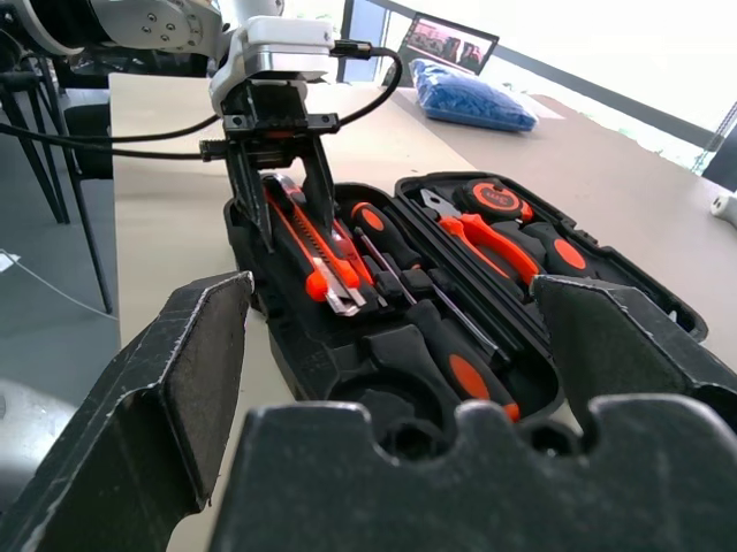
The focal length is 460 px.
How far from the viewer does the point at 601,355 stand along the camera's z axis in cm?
7.5

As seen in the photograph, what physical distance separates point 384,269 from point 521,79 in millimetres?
904

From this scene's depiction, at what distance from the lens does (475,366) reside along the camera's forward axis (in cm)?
25.1

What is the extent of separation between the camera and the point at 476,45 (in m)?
0.97

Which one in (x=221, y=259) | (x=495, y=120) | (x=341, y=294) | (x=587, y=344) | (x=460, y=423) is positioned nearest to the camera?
(x=460, y=423)

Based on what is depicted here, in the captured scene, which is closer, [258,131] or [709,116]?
[258,131]

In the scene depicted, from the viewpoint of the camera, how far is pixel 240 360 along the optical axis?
0.09 metres

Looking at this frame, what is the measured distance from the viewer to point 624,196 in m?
0.56

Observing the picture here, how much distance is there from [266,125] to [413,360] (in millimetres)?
161

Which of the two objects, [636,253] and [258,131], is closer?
[258,131]

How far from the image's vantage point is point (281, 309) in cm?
25.8

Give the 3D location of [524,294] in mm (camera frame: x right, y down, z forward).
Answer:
(113, 15, 317)

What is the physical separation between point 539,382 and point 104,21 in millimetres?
352

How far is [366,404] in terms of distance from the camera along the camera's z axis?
0.23 m

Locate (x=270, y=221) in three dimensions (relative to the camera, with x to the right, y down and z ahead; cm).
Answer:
(-5.9, -3.3, 29.2)

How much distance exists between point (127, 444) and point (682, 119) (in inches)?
39.11

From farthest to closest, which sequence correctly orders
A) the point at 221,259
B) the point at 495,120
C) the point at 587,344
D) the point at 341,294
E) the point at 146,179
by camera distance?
the point at 495,120 > the point at 146,179 > the point at 221,259 > the point at 341,294 > the point at 587,344

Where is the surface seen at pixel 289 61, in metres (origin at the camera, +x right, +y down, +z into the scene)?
(-0.038, -0.111, 0.238)

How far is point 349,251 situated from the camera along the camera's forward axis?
1.033ft

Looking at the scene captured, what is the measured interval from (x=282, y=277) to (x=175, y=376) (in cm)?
22.4

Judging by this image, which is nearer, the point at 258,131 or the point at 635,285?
the point at 258,131

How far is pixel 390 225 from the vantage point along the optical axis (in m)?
0.35

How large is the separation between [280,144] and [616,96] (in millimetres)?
839
